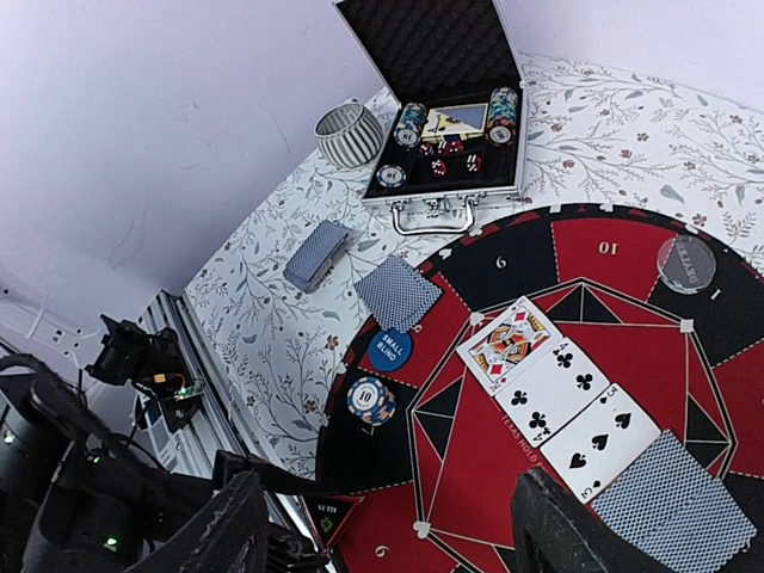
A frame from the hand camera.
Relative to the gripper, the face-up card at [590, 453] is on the right.
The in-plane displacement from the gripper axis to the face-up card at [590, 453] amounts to 16.2 cm to the right and 15.0 cm down.
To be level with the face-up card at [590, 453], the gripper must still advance 12.9 cm.
